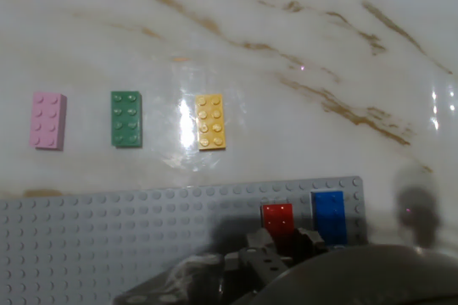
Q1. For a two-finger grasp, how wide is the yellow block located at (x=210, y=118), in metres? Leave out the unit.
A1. 0.015

